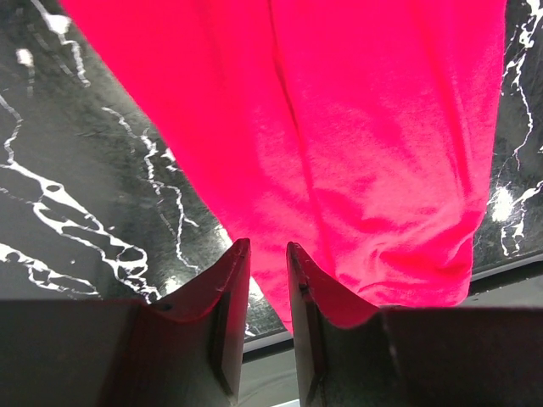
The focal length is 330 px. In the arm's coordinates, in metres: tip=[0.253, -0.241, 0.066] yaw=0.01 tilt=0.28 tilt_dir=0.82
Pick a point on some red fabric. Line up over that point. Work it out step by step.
Red fabric: at (328, 125)
Going straight down, the gripper lands at: (253, 191)
Error right in the image ≈ 0.039 m
Error up in the image ≈ 0.037 m
Image right, in the arm's axes = (cos(yaw), sin(yaw)) = (cos(0.01), sin(0.01)) = (1.000, 0.010)
Image up, in the arm's axes = (-sin(yaw), cos(yaw)) = (-0.010, 1.000)
Move = error right · image right + error up · image up = 0.039 · (1.000, 0.010) + 0.037 · (-0.010, 1.000) = (0.039, 0.037) m
New position = tip + move = (0.253, -0.241) + (0.039, 0.037) = (0.292, -0.204) m
Length of the move = √(0.039² + 0.037²) = 0.054 m
Lined up before the move (within 0.02 m)? 0.054 ≥ 0.02, so no
